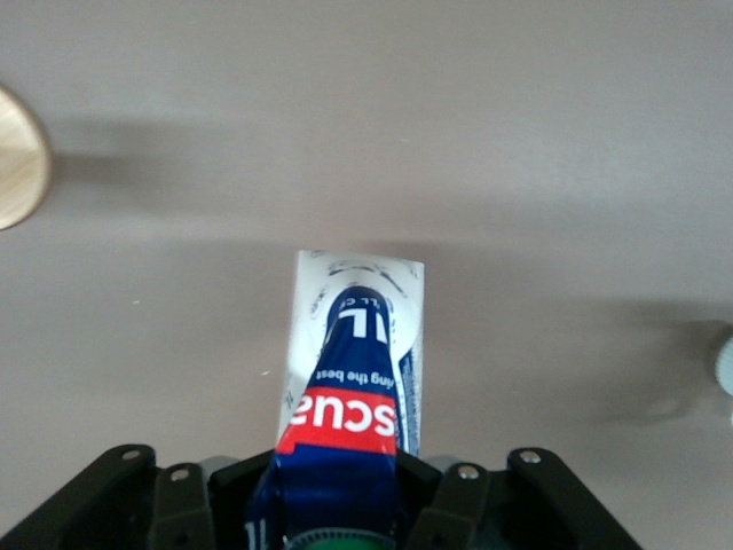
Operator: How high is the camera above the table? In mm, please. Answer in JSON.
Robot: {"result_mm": 398}
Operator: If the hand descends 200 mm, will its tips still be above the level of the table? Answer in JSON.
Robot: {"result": true}
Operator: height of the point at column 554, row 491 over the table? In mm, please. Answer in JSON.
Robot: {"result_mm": 320}
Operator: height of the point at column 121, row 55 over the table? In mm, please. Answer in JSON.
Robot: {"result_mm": 0}
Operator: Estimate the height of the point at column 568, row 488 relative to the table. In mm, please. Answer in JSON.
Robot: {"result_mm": 318}
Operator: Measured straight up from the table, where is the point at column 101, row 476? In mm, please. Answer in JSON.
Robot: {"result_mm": 309}
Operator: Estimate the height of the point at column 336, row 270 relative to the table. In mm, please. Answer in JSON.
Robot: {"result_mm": 192}
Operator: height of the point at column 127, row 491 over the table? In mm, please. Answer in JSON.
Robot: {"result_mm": 308}
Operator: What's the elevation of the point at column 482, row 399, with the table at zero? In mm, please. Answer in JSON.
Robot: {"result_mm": 0}
